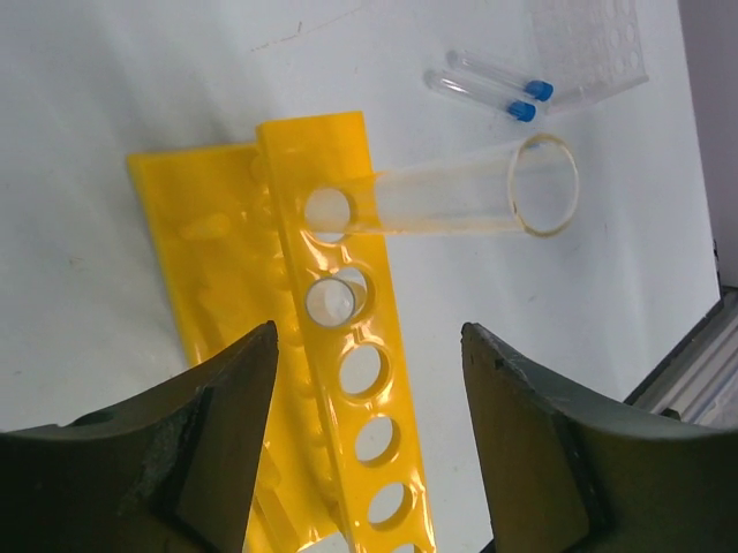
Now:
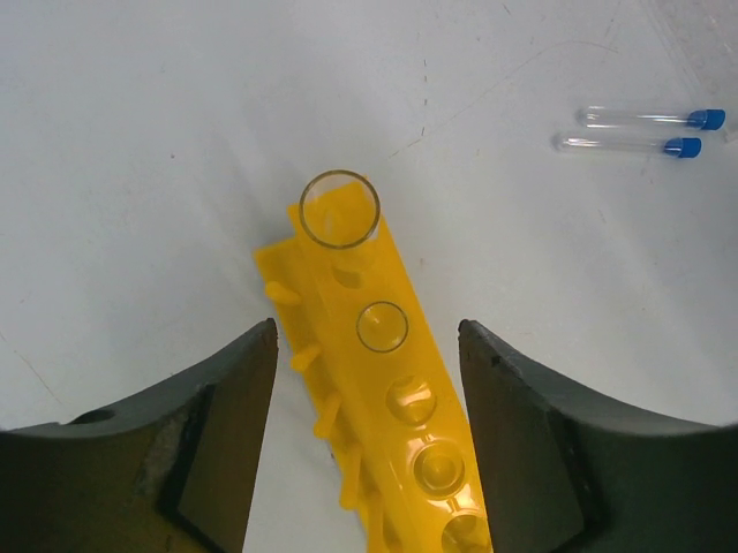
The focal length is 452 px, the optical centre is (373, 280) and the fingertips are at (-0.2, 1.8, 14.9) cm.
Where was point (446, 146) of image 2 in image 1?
[324, 53]
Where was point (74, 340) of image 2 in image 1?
out of view
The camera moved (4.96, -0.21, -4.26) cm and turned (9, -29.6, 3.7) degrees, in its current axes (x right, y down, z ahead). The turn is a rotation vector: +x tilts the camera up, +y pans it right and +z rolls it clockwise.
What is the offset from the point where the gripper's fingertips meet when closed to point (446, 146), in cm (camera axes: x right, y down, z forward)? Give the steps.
In image 1: (324, 53)
Lens distortion: small
Corrected for the turn = (324, 53) rotated by (-9, 29.6, -3.7) degrees = (551, 120)
Shift in x = 551 - 446 = 105 px
Pixels from centre = 551 - 373 = 178 px
Depth = (focal length * move right - pixels from centre * move ahead) / shift = (452 * 4.96 - 178 * (-4.26)) / 105 = (2241.92 - (-758.28)) / 105 = 3000.2 / 105 = 28.6 cm
Right of the camera = (x - centre x) * depth / focal length = (446 - 373) * 28.6 / 452 = 4.6 cm
Down from the camera = (y - centre y) * depth / focal length = (146 - 280) * 28.6 / 452 = -8.5 cm
Offset = (right, down, depth) - fingertips = (4.6, -8.5, 28.6) - (-0.2, 1.8, 14.9) = (4.8, -10.3, 13.7) cm
Would the fingertips close on that exact spot? no
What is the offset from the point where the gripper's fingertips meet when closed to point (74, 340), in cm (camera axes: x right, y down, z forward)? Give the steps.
In image 1: out of view, so can't triangulate
Depth ~ 28.1 cm
Right of the camera ~ -18.8 cm
Down from the camera ~ 3.8 cm
Offset = (right, down, depth) - fingertips = (-18.8, 3.8, 28.1) - (-0.2, 1.8, 14.9) = (-18.6, 2.0, 13.2) cm
Would the fingertips close on that exact spot? no
